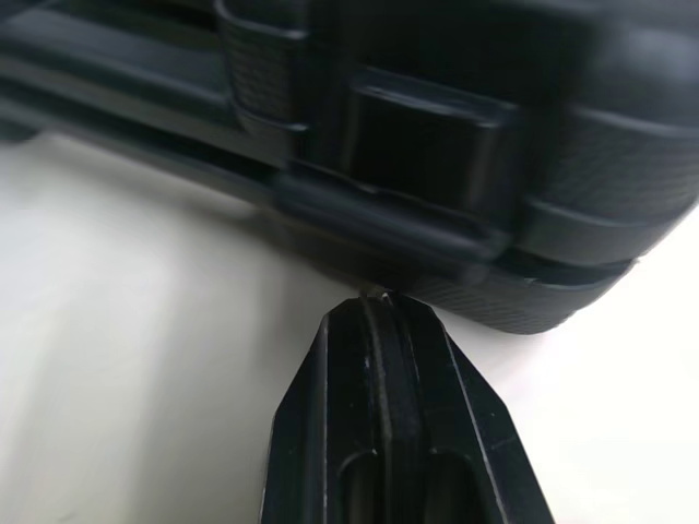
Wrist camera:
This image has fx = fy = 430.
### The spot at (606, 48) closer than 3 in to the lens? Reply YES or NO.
YES.

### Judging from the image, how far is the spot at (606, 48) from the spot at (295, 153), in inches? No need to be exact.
2 in.

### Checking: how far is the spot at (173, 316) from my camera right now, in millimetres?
97 mm.

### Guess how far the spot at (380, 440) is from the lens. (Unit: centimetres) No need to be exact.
6 cm.

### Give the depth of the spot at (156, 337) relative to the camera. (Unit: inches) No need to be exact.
4 in.

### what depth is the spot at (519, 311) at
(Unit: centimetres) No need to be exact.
8 cm.

